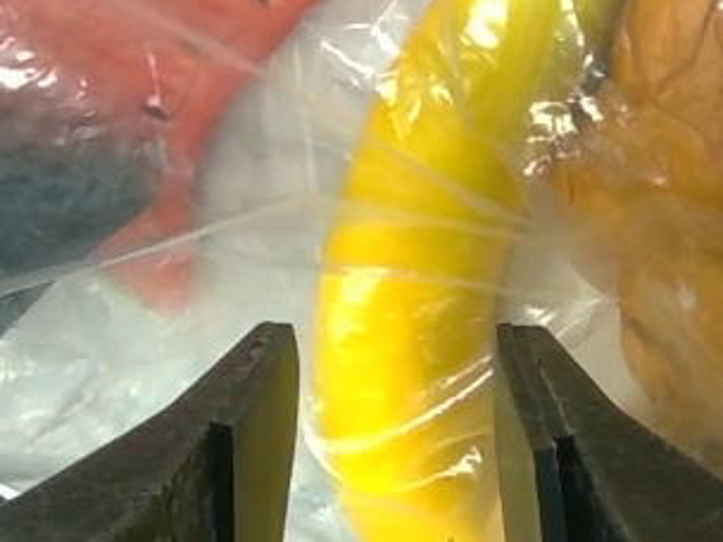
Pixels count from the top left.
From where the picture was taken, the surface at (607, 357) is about 16.7 cm away.
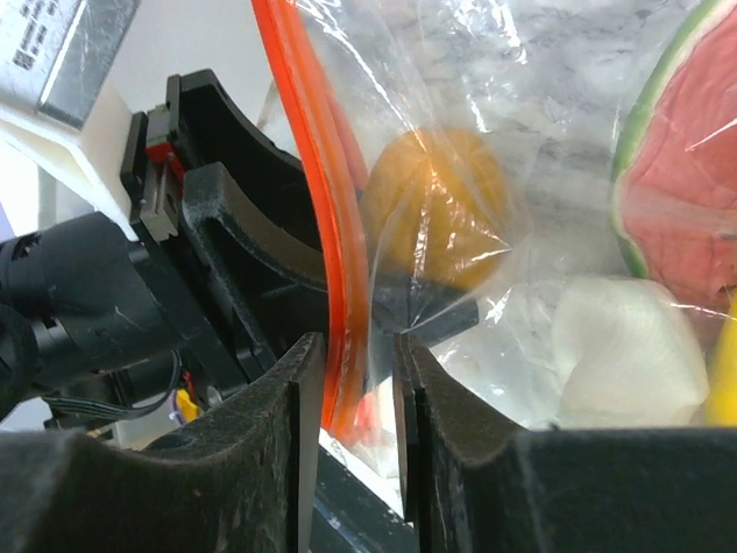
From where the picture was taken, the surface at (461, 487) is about 4.6 cm away.
